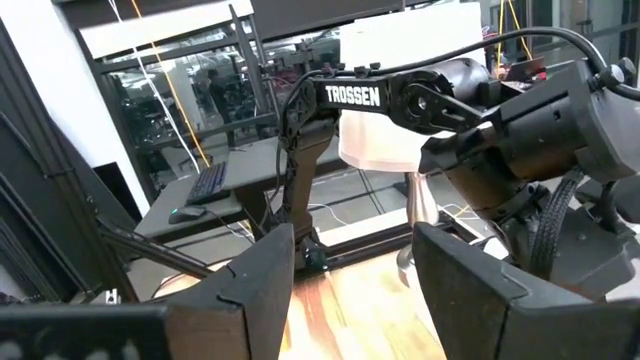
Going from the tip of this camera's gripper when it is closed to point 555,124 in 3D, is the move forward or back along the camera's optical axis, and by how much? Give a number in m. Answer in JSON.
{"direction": "forward", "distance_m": 0.112}

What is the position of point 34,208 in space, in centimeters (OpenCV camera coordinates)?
(-211.4, 19.8, 231.1)

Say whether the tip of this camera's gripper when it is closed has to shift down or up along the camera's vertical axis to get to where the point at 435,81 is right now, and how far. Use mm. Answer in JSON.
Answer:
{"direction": "up", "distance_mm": 113}

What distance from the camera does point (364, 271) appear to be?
71.2 cm

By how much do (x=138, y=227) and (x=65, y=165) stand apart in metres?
0.592

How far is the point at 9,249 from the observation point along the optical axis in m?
2.259

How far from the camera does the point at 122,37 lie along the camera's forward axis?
3.362 metres

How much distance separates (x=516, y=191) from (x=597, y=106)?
0.282 feet

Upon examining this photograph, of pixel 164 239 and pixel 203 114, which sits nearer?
pixel 164 239

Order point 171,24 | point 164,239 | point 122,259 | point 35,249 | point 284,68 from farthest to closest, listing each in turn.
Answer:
point 171,24 → point 35,249 → point 284,68 → point 164,239 → point 122,259

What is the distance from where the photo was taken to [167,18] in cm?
338.1

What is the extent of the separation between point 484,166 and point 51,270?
125.84 inches

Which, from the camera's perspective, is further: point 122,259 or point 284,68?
point 284,68

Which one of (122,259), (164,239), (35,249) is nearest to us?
(122,259)

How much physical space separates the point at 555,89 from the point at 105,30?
421.9 cm

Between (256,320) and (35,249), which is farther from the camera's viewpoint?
(35,249)

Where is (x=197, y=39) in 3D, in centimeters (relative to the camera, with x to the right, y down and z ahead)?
(-144.6, -157.6, 358.3)

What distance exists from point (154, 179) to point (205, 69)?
1426mm

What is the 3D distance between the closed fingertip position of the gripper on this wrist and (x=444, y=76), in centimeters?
24.5

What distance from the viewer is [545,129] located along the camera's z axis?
0.744 ft

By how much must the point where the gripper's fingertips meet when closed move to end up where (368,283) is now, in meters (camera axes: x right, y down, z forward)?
(0.075, 0.194, 0.564)

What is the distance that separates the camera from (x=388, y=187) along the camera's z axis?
11.378 ft

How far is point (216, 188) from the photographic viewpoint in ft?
3.941

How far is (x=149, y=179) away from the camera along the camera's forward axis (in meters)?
3.660

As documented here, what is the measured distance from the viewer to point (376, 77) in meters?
0.370

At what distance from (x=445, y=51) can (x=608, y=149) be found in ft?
0.903

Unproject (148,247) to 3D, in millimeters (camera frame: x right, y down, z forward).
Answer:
(-364, 135, 655)
